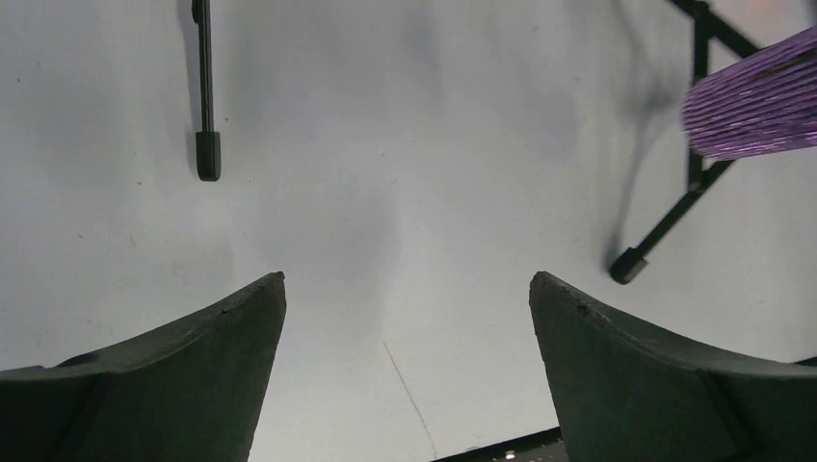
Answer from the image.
How far forward until the jaws are level with the glittery purple mic (millimetres)? Answer: around 55 mm
so is the glittery purple mic left of the tool tip or what
Reply YES or NO. Answer: NO
